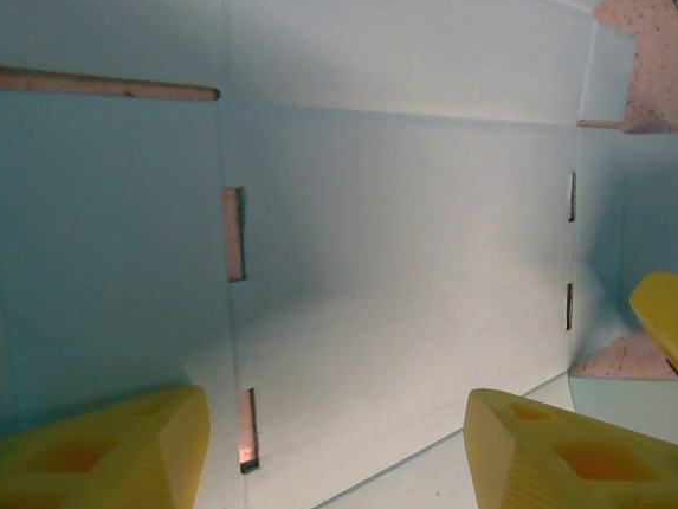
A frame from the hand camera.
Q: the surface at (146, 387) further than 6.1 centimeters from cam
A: yes
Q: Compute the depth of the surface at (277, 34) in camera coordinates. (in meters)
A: The surface at (277, 34) sits about 0.098 meters away.
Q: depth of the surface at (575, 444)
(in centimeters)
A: That's 7.0 centimeters.
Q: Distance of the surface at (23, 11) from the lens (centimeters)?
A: The surface at (23, 11) sits about 7.1 centimeters away.
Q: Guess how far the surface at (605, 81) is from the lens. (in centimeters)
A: 19.2 centimeters from the camera.
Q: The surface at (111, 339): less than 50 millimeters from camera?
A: no
